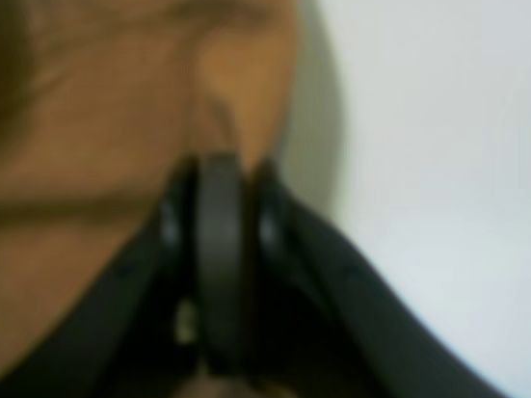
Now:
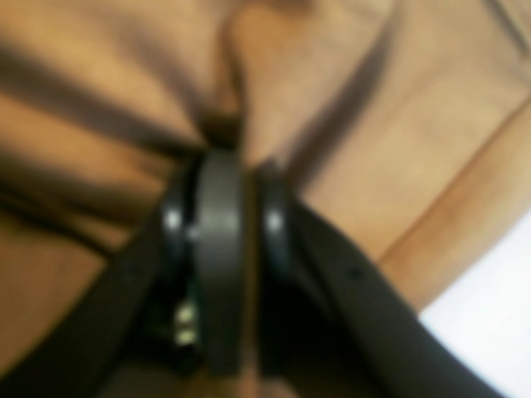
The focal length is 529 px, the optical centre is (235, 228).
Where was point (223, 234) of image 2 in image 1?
moved
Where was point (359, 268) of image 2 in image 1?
on the gripper
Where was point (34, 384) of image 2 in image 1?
on the gripper
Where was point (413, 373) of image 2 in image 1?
on the gripper
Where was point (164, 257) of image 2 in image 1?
on the gripper
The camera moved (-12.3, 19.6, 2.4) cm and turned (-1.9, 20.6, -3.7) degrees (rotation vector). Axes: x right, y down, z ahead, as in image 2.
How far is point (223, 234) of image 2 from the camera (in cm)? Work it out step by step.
In image 1: it moved, so can't triangulate
Estimated depth ≈ 9.3 cm
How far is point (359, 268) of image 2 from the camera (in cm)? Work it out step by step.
In image 1: it moves with the camera, so can't triangulate
Estimated depth ≈ 8.2 cm
